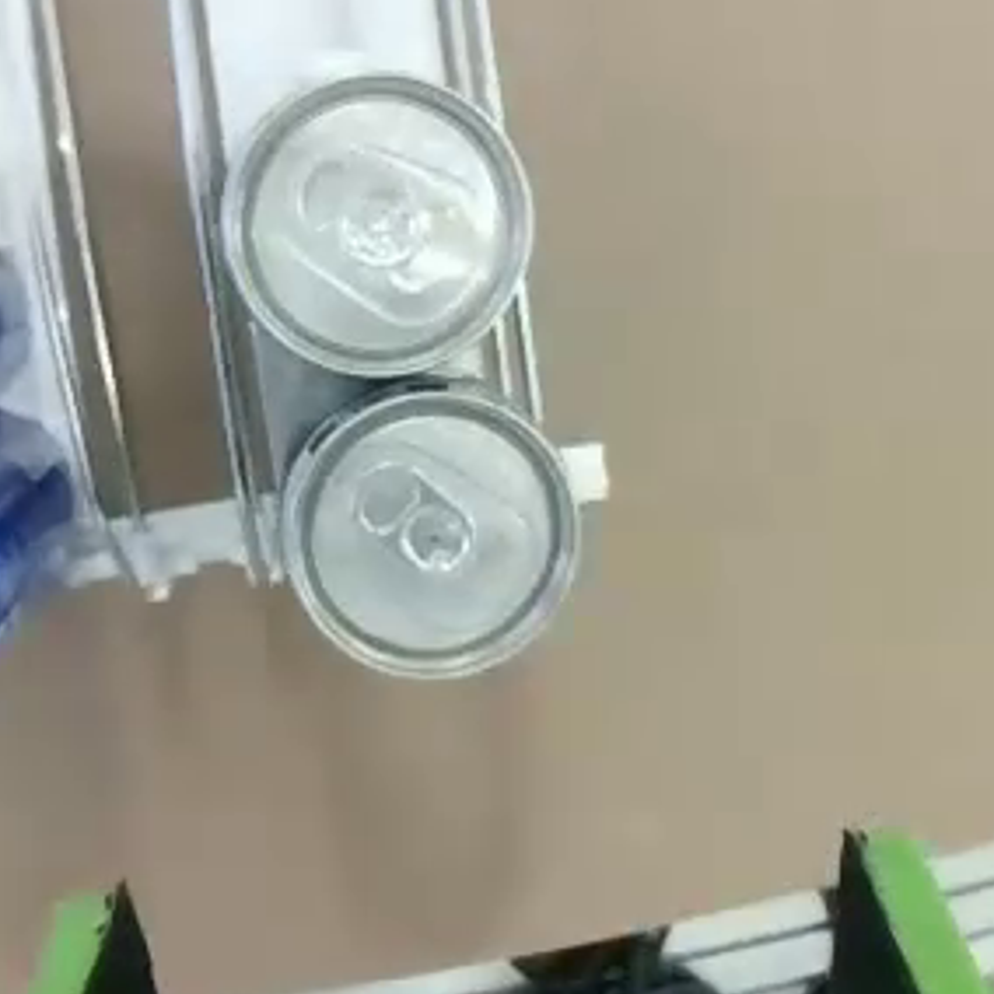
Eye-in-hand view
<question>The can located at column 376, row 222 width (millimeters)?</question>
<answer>55 mm.</answer>
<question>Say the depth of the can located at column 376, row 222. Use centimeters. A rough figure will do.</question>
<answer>22 cm.</answer>
